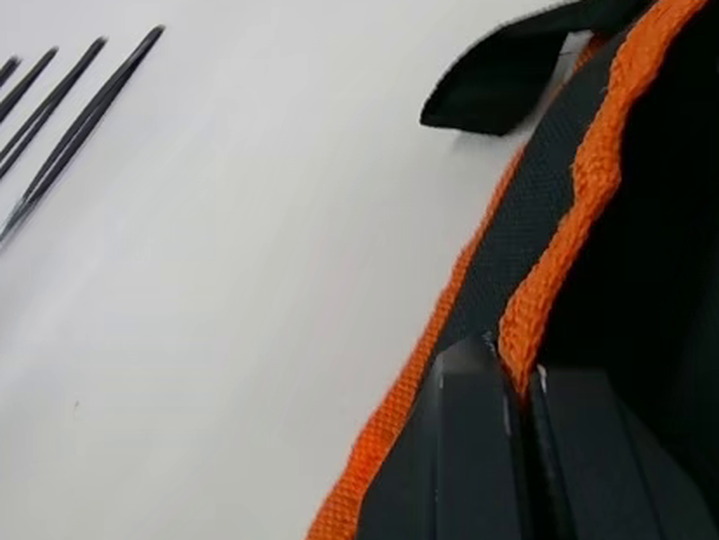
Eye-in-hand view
So how much further back is the spot at pixel (84,362) than the spot at pixel (608,111), then, in centimetres? Return JSON.
=> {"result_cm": 10.9}
